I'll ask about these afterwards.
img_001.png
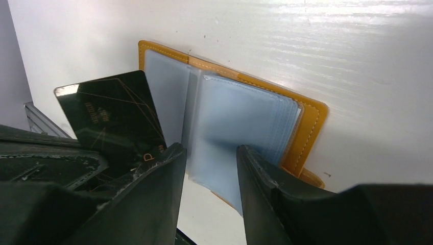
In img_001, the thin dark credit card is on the left.
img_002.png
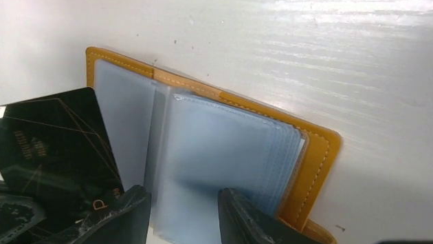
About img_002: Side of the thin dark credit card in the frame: left.
